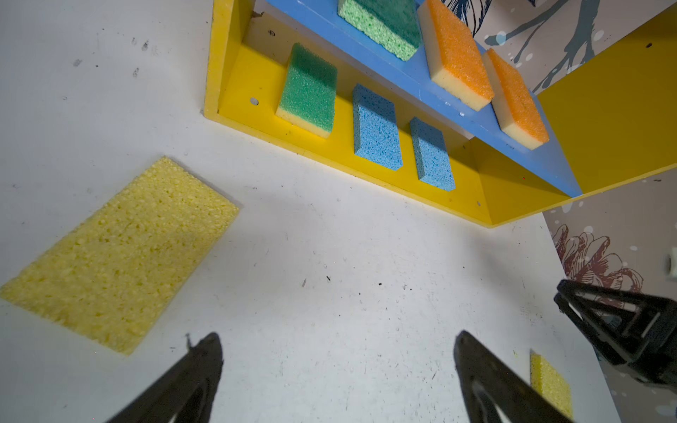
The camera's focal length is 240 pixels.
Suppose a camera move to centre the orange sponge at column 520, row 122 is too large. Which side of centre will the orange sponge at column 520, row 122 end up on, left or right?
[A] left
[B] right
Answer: A
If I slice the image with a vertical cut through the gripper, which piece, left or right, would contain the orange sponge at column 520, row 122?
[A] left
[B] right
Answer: B
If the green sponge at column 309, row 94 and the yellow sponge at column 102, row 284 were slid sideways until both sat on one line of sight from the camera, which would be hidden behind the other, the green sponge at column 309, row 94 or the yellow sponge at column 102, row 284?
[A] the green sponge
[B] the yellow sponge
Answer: A
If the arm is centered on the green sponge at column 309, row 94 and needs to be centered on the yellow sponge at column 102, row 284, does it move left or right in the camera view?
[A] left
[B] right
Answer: A
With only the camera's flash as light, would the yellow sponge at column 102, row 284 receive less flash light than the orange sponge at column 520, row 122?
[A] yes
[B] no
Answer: B
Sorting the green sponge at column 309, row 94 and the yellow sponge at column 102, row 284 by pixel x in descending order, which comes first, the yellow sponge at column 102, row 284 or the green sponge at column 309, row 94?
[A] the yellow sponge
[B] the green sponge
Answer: B
